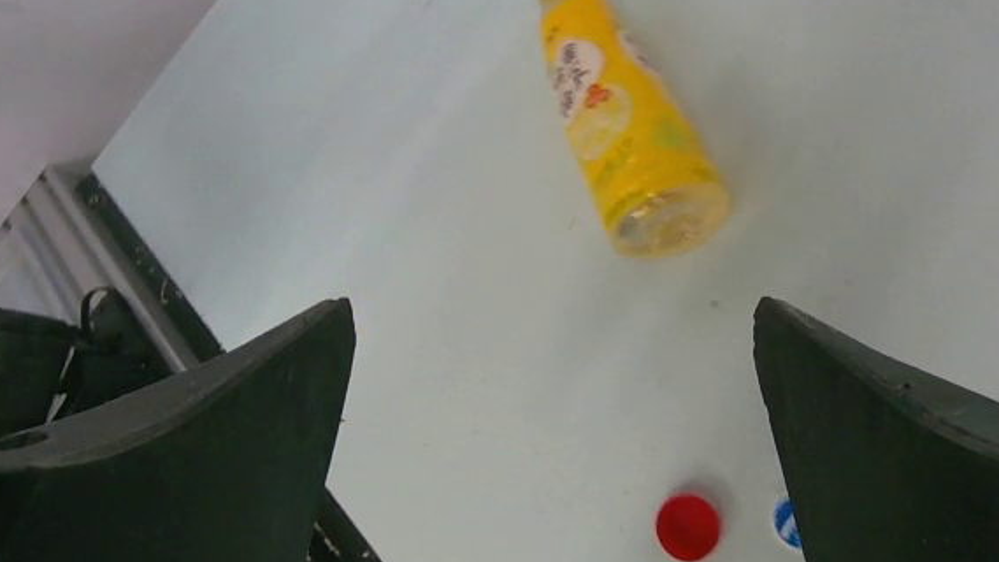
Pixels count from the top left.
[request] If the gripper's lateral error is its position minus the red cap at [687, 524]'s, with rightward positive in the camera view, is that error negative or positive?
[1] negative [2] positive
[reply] 1
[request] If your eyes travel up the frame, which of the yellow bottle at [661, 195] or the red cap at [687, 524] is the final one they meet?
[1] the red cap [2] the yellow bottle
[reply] 2
